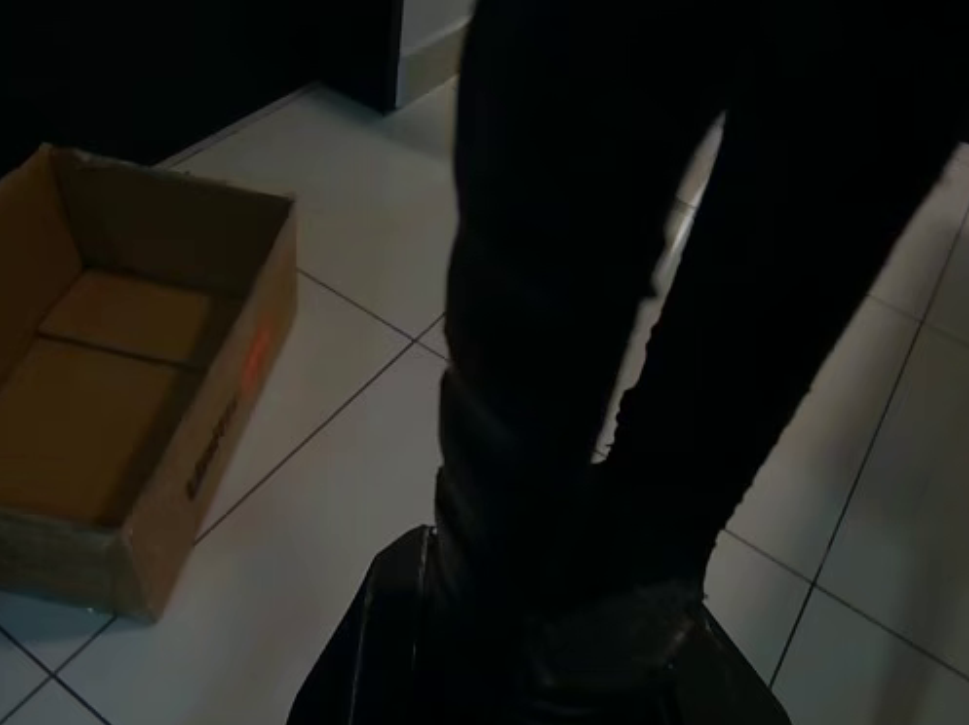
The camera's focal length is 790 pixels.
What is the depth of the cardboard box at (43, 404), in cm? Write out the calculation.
Physical span: about 47.0 cm
Endpoints: (3, 588), (98, 158)
Apparent span = sqrt((98 - 3)^2 + (588 - 158)^2) = 440 px
Depth = focal length * physical span / apparent span = 790 * 47.0 / 440 = 84.4 cm
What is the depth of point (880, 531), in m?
0.951
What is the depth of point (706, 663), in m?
0.074
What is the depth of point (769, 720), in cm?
7.1
